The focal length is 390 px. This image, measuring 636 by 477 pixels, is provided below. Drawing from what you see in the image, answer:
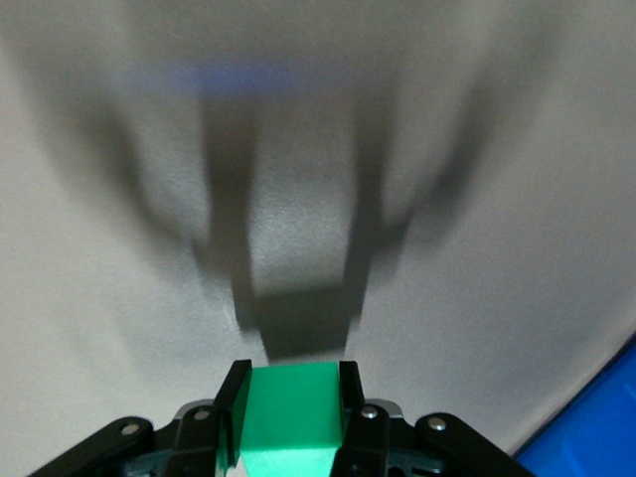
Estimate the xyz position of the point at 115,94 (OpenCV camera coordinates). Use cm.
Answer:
(-5.5, -3.9, 10.3)

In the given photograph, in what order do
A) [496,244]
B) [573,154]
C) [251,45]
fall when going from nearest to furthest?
[251,45] → [573,154] → [496,244]

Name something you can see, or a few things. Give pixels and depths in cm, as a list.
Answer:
- green cube (293, 418): 13.0 cm

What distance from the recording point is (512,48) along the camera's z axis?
106 millimetres

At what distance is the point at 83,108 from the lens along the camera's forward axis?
0.342ft

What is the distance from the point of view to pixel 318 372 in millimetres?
147

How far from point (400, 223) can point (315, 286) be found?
43mm

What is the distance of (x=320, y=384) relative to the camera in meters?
0.142

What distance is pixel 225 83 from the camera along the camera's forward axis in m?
0.104

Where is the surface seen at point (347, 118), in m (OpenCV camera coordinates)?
(0.008, -0.036, 0.114)

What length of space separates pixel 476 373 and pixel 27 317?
21.8 centimetres

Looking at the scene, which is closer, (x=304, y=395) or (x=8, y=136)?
(x=8, y=136)

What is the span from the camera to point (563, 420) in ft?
0.845

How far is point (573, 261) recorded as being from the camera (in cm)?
16.4

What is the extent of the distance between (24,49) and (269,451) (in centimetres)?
13.1

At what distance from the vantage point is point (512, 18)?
10.1 cm

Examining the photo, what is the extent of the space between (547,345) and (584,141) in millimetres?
123

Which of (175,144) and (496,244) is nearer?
(175,144)
